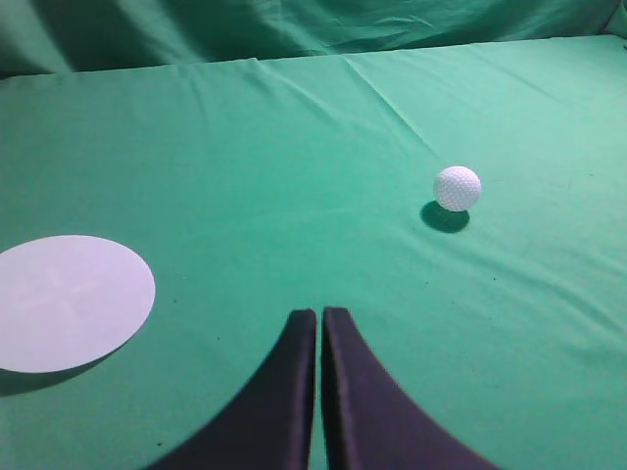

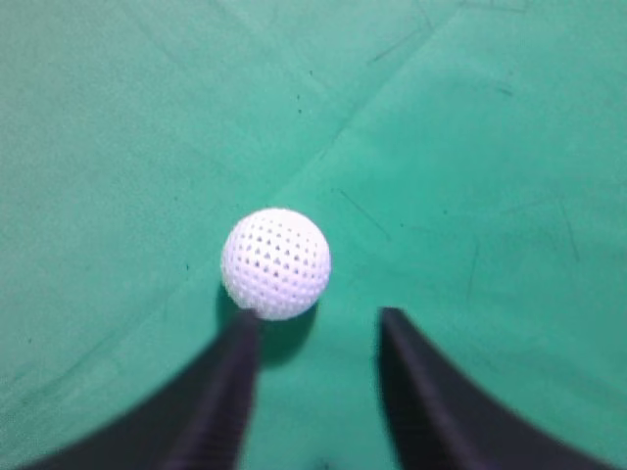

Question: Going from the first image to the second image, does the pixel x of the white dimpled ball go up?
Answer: no

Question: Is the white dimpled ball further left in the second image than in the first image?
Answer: yes

